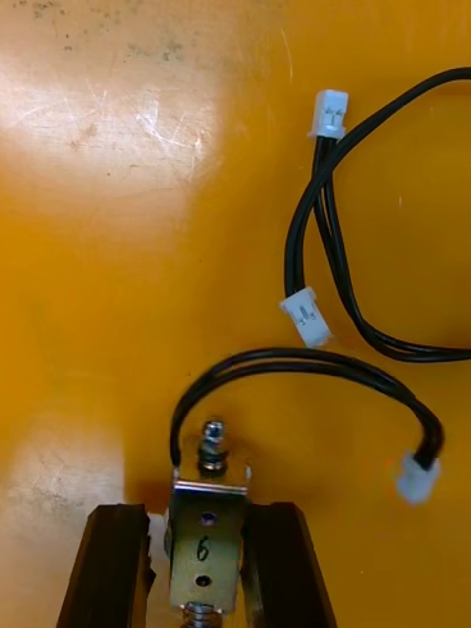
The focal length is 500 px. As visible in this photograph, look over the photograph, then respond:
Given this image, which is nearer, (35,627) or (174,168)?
(174,168)

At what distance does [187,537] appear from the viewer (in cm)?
9.8

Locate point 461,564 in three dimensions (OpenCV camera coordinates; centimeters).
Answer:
(4.9, 5.4, 11.5)

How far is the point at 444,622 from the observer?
0.392 feet

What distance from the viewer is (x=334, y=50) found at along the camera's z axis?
0.09 metres

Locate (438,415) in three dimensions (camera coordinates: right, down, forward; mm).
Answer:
(41, 20, 105)

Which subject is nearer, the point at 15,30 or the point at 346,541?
the point at 15,30

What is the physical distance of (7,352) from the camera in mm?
104

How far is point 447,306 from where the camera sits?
9.9 centimetres

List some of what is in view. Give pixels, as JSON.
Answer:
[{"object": "black cable", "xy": [289, 361]}]

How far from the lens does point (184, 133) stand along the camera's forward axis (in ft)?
0.30

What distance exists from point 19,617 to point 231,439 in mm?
74

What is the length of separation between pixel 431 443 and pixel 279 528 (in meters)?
0.04

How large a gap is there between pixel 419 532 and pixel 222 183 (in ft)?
0.28

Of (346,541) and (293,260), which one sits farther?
(346,541)

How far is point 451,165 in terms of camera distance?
92 millimetres

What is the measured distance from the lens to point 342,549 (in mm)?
115

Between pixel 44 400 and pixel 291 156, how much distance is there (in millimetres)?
72
